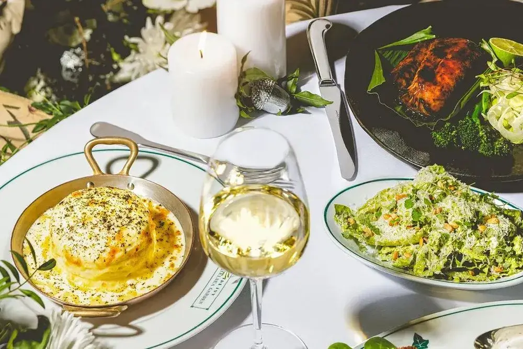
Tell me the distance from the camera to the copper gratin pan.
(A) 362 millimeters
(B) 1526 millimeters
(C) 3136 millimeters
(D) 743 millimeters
D
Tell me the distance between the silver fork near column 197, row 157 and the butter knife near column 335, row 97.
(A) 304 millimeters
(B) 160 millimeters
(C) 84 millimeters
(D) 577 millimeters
B
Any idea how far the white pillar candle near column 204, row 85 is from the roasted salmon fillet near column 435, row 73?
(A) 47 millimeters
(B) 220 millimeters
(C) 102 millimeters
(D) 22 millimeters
B
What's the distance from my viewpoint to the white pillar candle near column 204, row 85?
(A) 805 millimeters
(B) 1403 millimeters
A
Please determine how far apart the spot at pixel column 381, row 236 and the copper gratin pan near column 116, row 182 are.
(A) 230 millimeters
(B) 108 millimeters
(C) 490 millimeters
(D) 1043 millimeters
A
